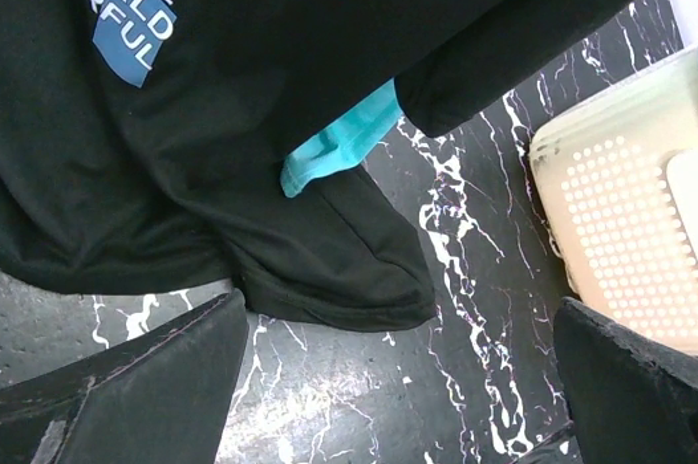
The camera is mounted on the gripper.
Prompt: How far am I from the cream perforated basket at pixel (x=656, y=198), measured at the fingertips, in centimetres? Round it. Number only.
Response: 30

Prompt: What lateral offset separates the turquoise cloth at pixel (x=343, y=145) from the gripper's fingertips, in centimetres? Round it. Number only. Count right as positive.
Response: -4

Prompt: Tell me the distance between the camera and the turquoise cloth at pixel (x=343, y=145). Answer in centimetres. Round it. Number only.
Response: 33

